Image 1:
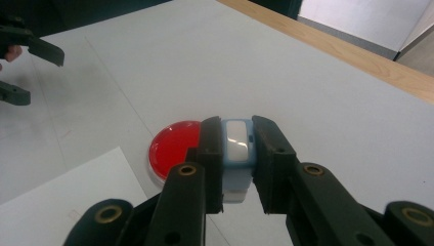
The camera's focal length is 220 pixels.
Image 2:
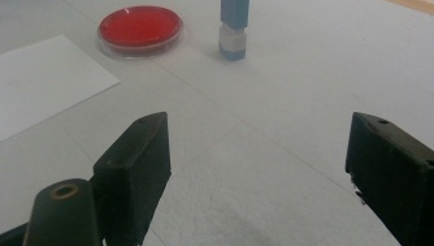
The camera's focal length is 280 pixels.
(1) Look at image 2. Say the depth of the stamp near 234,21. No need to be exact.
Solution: roughly 9 inches
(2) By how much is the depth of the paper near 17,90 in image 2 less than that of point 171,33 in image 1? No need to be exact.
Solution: 8 inches
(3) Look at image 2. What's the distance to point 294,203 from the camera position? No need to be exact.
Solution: roughly 6 inches
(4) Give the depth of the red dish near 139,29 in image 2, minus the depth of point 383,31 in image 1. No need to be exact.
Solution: -40 inches
